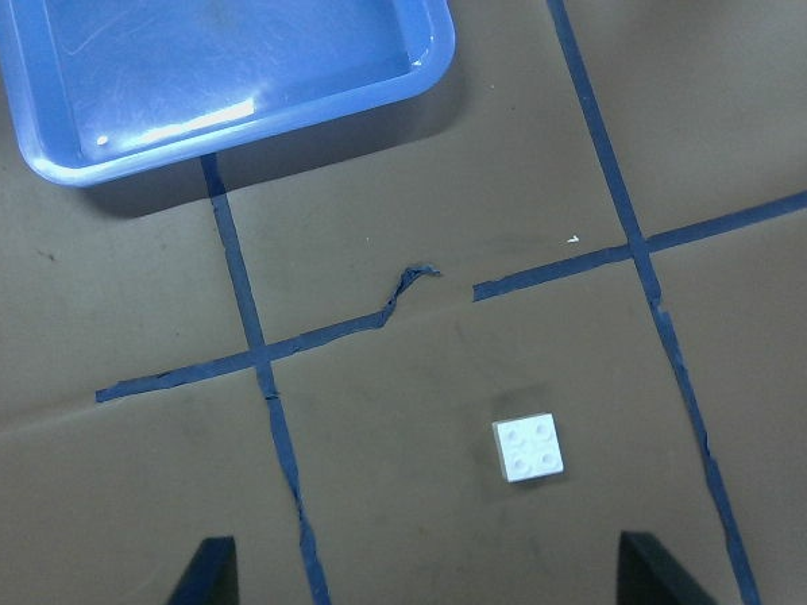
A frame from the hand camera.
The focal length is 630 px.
How much farther forward along the gripper's pointing direction is the white block than the fingertips?
Answer:
18.6 centimeters.
Is the robot's tool lined up with the white block, allowing 4 centimeters of error?
Answer:
No.
How would you describe where the blue tray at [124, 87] is, relative to the fingers, on all three gripper axes?
Answer:
Left by 17.4 centimeters, then up by 18.1 centimeters, then forward by 26.1 centimeters.
